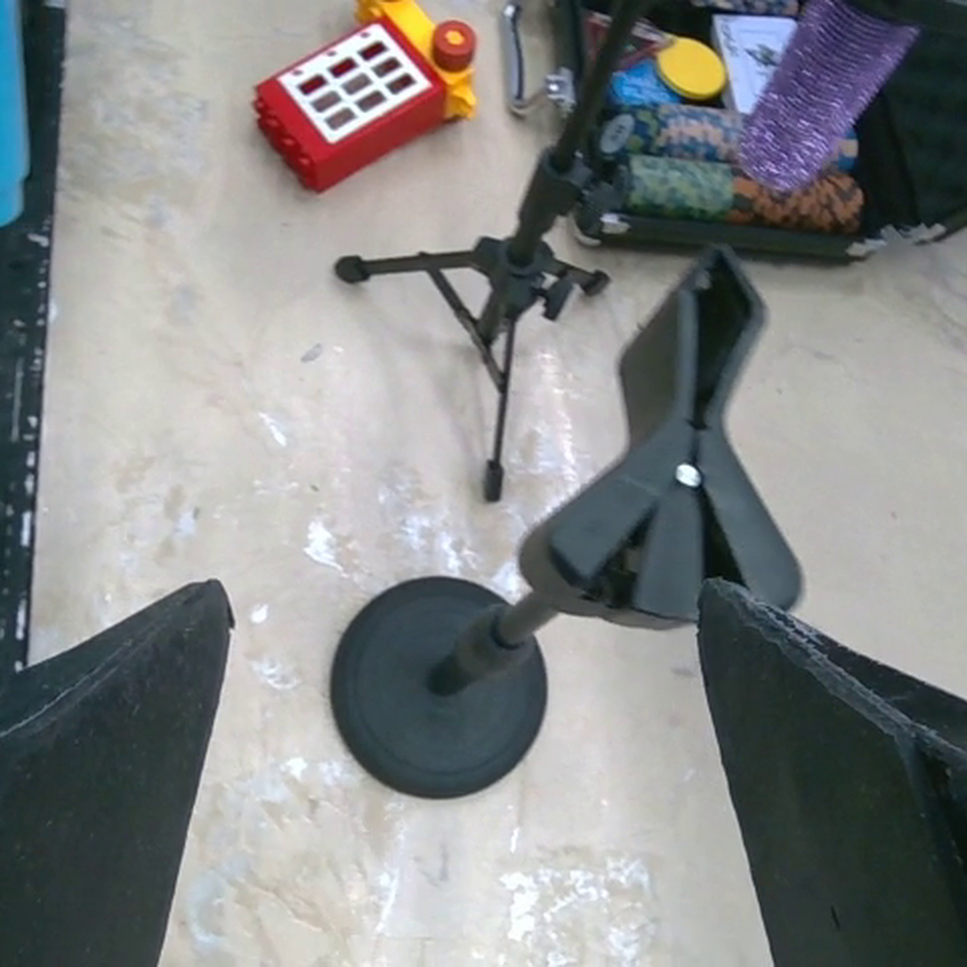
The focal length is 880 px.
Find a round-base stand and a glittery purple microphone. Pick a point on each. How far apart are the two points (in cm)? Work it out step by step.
Round-base stand: at (436, 744), depth ≈ 42.4 cm
Glittery purple microphone: at (845, 51), depth ≈ 29.9 cm
Difference in the image plane ≈ 31.0 cm
Depth difference = 42.4 - 29.9 = 12.5 cm
Distance = √(difference in the image plane² + depth difference²) = √(31.0² + 12.5²) = 33.4 cm
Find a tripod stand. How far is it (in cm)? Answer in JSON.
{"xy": [530, 277], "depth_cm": 42.8}
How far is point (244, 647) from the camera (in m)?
0.434
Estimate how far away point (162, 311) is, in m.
0.486
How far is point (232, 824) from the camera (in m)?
0.406
